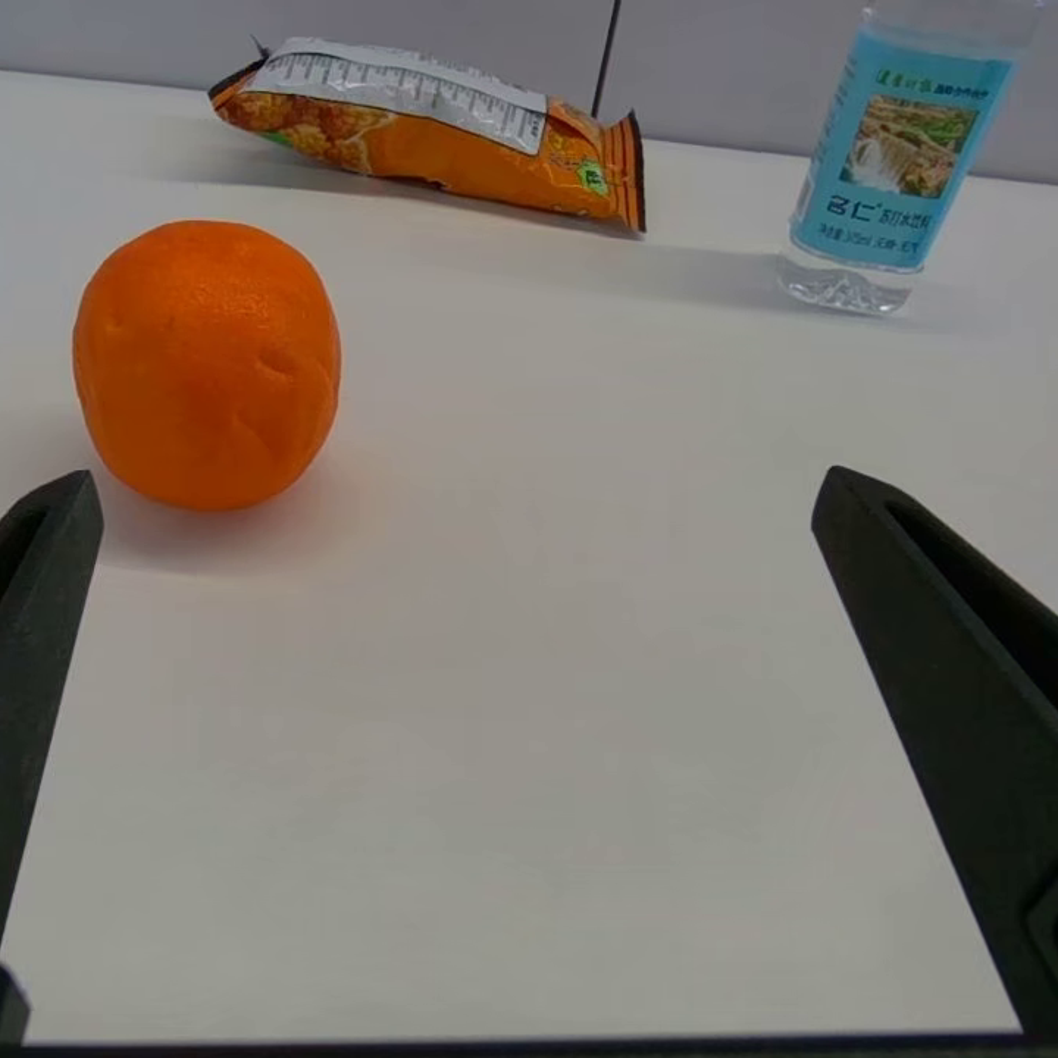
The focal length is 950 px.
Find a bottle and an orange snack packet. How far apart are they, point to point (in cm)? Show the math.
Bottle: pixel (936, 49), depth ≈ 35.4 cm
Orange snack packet: pixel (388, 112), depth ≈ 45.2 cm
Difference in the image plane ≈ 20.9 cm
Depth difference = 45.2 − 35.4 = 9.8 cm
Total distance = √(difference in the image plane² + depth difference²) = √(20.9² + 9.8²) = 23.1 cm
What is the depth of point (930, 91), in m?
0.362
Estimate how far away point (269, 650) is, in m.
0.239
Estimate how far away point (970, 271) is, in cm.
47.0
